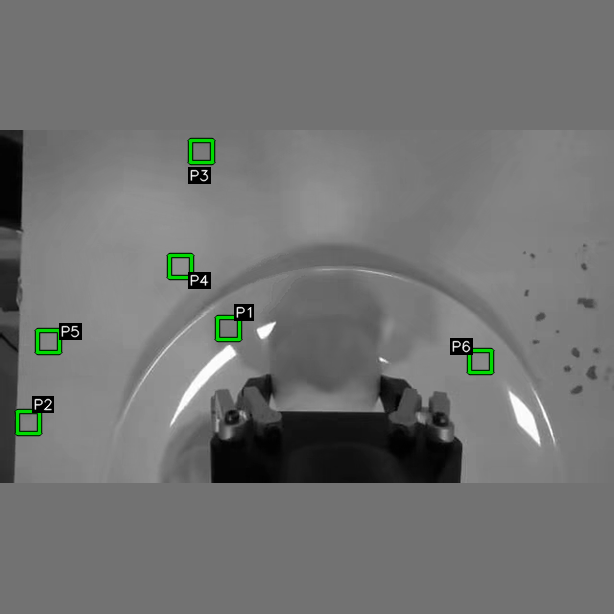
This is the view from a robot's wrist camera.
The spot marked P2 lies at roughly 0.230 m from the camera.
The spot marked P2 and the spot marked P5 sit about 0.060 m from each other.
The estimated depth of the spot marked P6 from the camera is 0.238 m.
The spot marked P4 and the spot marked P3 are 0.094 m apart.
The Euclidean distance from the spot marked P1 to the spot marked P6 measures 0.191 m.
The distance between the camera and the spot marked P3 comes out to 0.249 m.
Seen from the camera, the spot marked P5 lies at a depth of 0.235 m.
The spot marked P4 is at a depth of 0.242 m.
